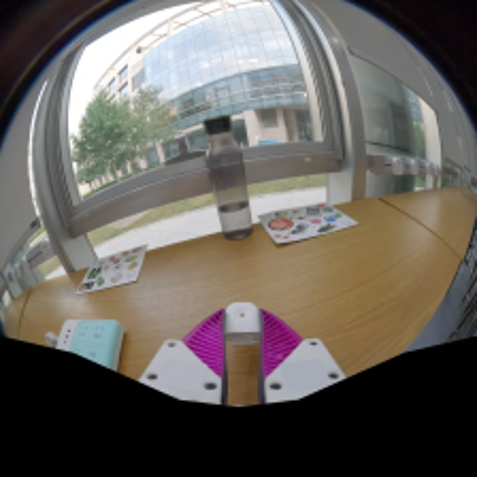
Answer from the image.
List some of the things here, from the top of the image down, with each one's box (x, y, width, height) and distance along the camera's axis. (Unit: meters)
- clear water bottle: [204, 117, 49, 124], 0.321 m
- sticker sheet: [258, 204, 100, 39], 0.408 m
- sticker sheet: [77, 245, 70, 49], 0.374 m

